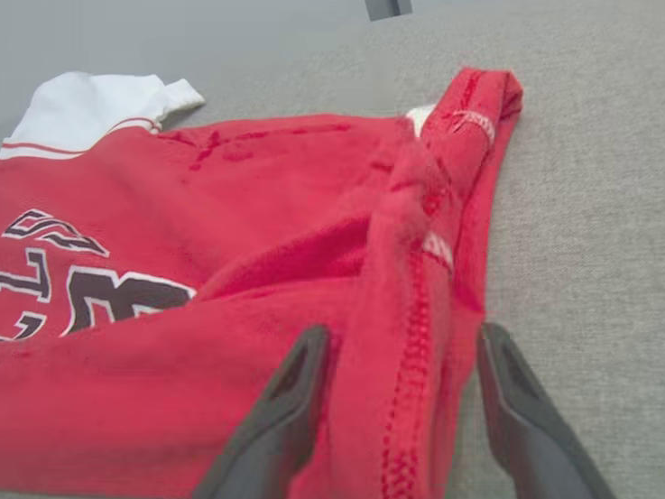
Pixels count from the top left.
Give me the depth of the surface at (565, 72).
226 mm
Give me the depth of the surface at (42, 152).
332 mm
Give me the depth of the surface at (201, 358).
142 mm
Give me the depth of the surface at (625, 459).
100 mm
Give me the depth of the surface at (139, 271).
204 mm
Give me the depth of the surface at (364, 42).
339 mm
Depth to the surface at (226, 319), please.
141 mm
